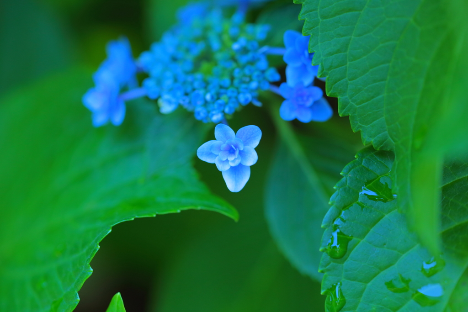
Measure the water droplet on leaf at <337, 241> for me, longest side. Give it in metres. I'd put the water droplet on leaf at <337, 241> at 0.014 metres.
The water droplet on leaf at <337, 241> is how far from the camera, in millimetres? Looks like 156 millimetres.
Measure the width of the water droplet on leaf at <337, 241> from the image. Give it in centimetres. Roughly 0.7 centimetres.
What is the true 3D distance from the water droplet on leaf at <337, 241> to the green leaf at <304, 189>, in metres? That's roughly 0.060 metres.
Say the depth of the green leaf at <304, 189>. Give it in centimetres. Estimated at 21.5 centimetres.
